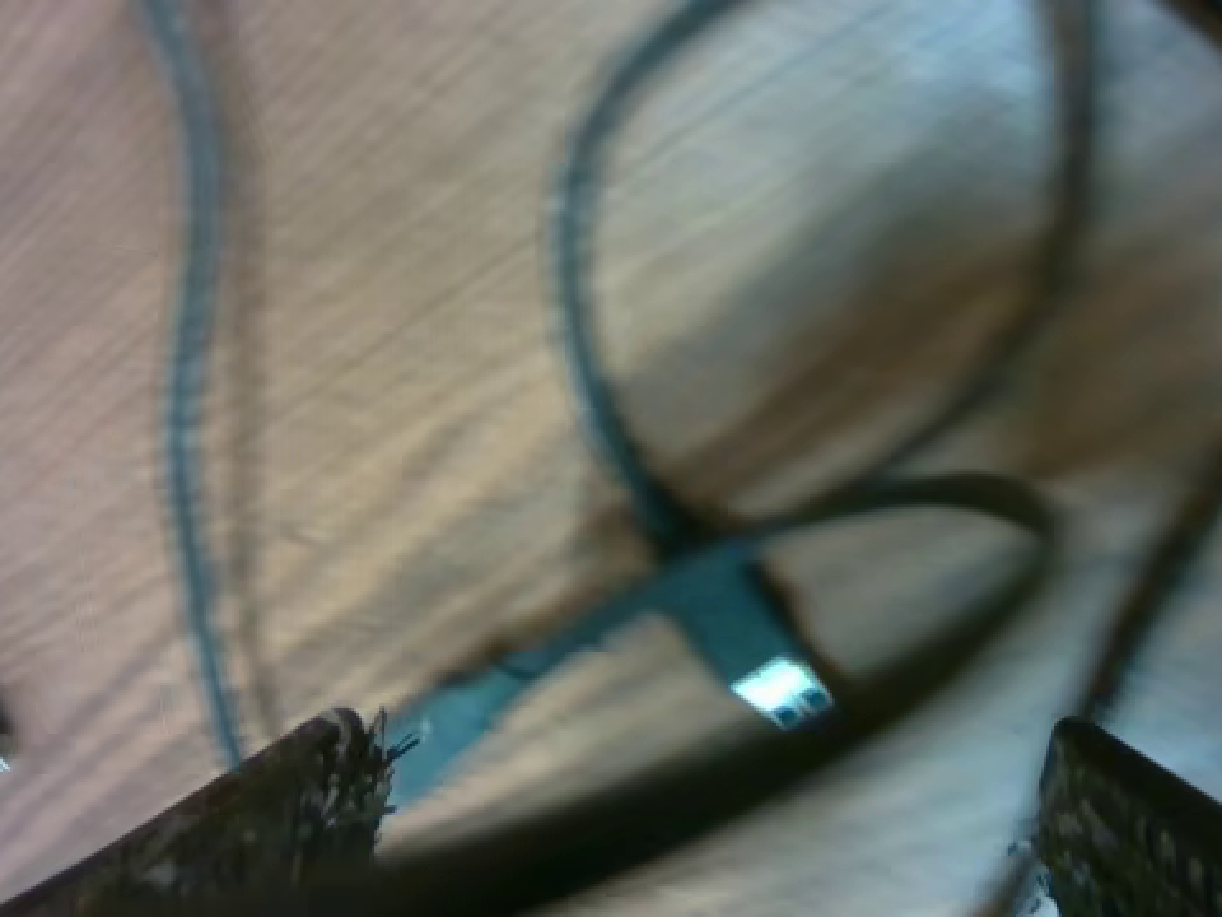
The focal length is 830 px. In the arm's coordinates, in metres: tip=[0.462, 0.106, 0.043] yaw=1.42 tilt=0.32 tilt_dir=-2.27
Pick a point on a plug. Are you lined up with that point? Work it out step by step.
Plug: at (767, 676)
Spot straight below the gripper: (800, 589)
Offset right in the picture ≈ -0.005 m
Offset up in the picture ≈ -0.016 m
Picture right, in the arm's axes = (cos(yaw), sin(yaw)) = (cos(1.42), sin(1.42)) = (0.150, 0.989)
Picture up, in the arm's axes = (-sin(yaw), cos(yaw)) = (-0.989, 0.150)
Move = offset right × picture right + offset up × picture up = -0.005 × (0.150, 0.989) + (-0.016) × (-0.989, 0.150) = (0.015, -0.007) m
New position = tip + move = (0.462, 0.106) + (0.015, -0.007) = (0.477, 0.099) m
Length of the move = √(0.015² + (-0.007)²) = 0.017 m
Lined up (within 0.02 m)? 0.017 < 0.02, so yes
